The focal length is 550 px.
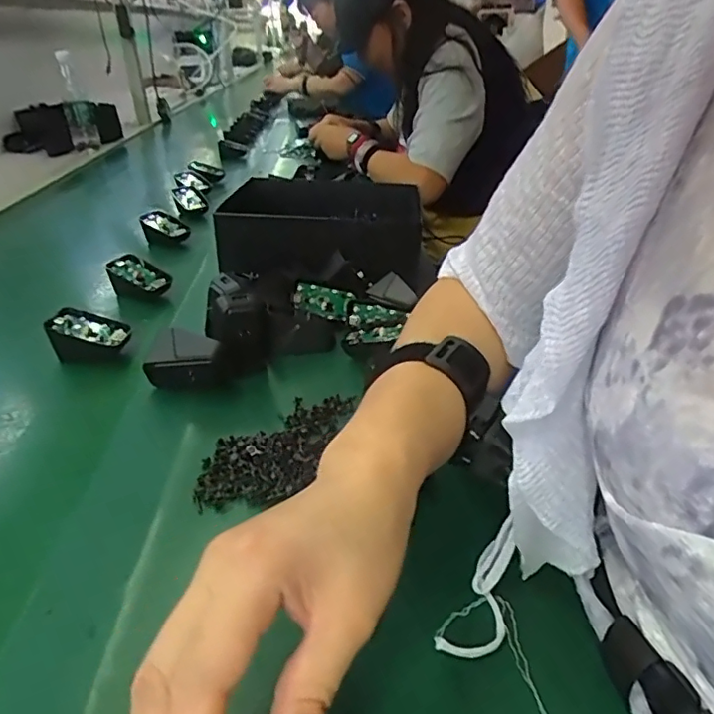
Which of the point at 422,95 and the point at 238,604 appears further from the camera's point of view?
the point at 422,95

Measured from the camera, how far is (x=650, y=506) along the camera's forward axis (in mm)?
186

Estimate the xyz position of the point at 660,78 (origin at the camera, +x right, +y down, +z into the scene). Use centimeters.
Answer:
(10.9, -10.0, 19.9)

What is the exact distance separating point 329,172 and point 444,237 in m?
0.300

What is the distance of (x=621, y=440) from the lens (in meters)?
0.200

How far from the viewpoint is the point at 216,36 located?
229.3cm

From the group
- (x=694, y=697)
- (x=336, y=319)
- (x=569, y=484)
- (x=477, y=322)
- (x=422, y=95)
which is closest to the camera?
(x=694, y=697)

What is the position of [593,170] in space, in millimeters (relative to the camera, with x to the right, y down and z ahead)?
(98, -77, 229)

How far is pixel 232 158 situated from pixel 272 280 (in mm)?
808

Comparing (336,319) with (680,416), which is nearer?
(680,416)

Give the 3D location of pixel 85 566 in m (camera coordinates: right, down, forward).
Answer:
(-0.221, 0.170, 0.450)

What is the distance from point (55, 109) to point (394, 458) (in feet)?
4.715

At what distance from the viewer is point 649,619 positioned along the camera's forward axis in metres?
0.244

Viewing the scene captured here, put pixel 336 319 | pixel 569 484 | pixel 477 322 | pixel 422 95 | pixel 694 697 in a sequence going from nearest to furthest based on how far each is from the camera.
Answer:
1. pixel 694 697
2. pixel 569 484
3. pixel 477 322
4. pixel 336 319
5. pixel 422 95

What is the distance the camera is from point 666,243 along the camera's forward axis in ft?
0.651

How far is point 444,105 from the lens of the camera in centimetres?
96.3

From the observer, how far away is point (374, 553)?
21.3cm

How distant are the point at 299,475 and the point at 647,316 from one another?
0.234 meters

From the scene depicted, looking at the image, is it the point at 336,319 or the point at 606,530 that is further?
the point at 336,319

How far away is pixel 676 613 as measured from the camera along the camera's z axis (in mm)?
197

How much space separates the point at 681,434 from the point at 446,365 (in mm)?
139

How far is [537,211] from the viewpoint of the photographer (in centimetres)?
28.3

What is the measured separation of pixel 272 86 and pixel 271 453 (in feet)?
5.788
